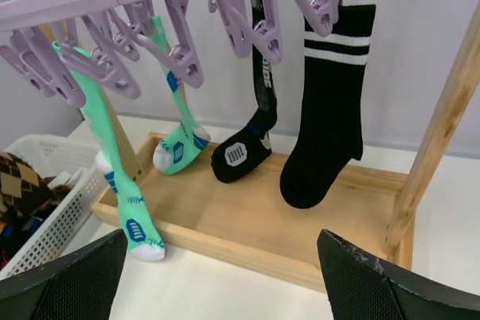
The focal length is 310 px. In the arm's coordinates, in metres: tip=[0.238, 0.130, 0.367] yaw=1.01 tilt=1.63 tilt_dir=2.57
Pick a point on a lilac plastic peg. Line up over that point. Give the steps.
Lilac plastic peg: at (319, 20)
Going straight down, the gripper lands: below the image
Gap right in the image ≈ 0.085 m
Gap up in the image ≈ 0.199 m
Image right, in the arm's axes = (cos(yaw), sin(yaw)) = (cos(1.01), sin(1.01)) = (0.532, 0.847)
Image up, in the arm's axes = (-sin(yaw), cos(yaw)) = (-0.847, 0.532)
Move = gap right × image right + gap up × image up = 0.085 × (0.532, 0.847) + 0.199 × (-0.847, 0.532) = (-0.123, 0.178) m
New position = tip + move = (0.238, 0.130) + (-0.123, 0.178) = (0.115, 0.308) m
Length of the move = √((-0.123)² + 0.178²) = 0.216 m
Lined up before the move (within 0.02 m)? 0.216 ≥ 0.02, so no
